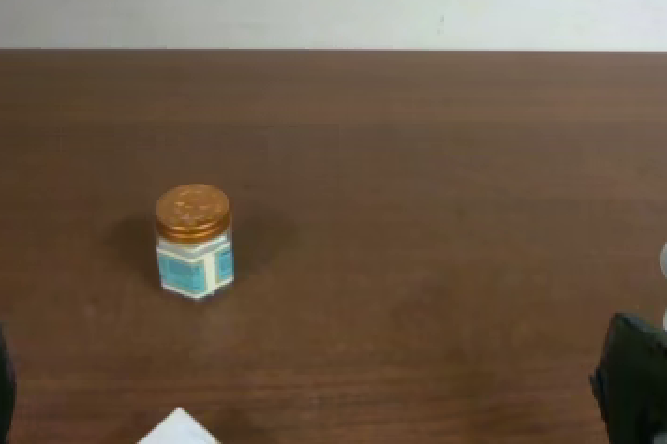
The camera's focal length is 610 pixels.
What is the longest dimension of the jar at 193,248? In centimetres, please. I make the jar at 193,248 about 5.8 centimetres.
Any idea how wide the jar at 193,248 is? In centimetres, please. It's about 3.8 centimetres across.
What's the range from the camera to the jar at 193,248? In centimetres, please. I'd estimate 30.6 centimetres.
